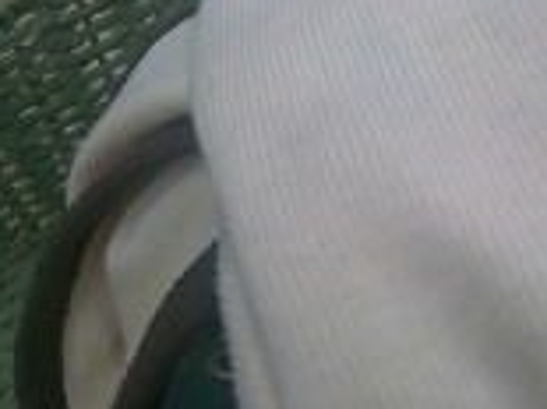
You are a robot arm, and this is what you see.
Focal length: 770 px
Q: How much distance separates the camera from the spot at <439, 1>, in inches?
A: About 2.6 inches.
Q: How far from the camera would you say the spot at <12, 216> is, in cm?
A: About 32.9 centimeters.
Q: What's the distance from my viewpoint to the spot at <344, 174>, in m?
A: About 0.063 meters.
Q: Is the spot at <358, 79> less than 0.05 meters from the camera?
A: No.
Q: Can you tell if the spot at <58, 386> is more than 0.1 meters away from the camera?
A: Yes.
